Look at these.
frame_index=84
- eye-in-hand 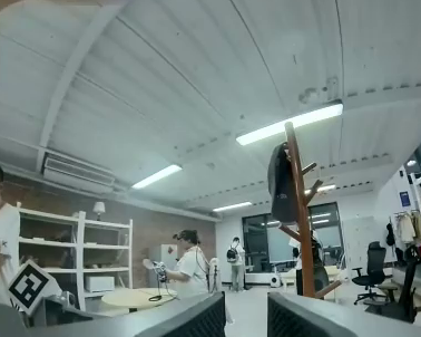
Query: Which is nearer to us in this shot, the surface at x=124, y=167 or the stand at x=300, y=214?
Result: The stand at x=300, y=214
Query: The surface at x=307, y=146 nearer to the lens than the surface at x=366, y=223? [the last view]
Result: Yes
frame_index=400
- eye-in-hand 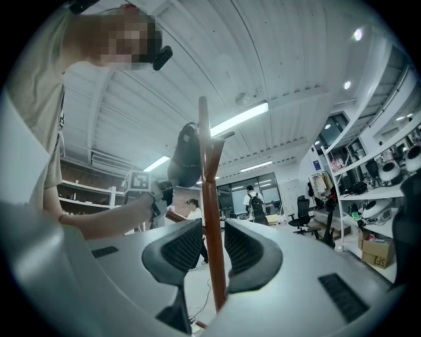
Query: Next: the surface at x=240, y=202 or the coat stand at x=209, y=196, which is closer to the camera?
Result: The coat stand at x=209, y=196
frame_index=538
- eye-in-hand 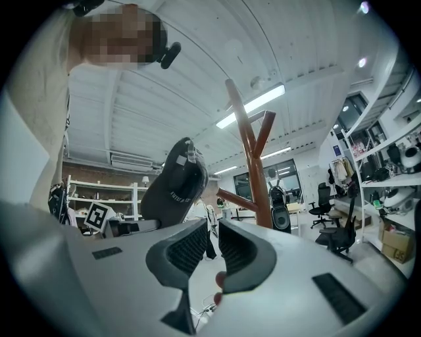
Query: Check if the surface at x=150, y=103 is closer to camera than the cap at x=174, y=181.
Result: No
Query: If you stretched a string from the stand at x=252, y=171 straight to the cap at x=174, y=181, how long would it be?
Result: 22 centimeters
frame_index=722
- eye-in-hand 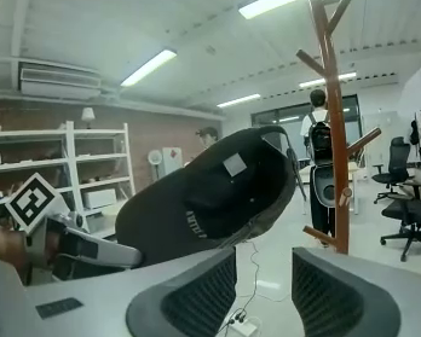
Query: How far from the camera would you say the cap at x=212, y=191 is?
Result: 24 centimeters
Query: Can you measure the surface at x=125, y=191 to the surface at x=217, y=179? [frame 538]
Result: 420 centimeters
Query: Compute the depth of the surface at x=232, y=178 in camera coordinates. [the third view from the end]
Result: 523 centimeters
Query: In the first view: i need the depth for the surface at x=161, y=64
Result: 159 centimeters
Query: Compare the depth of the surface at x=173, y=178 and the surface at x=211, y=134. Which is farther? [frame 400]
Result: The surface at x=211, y=134
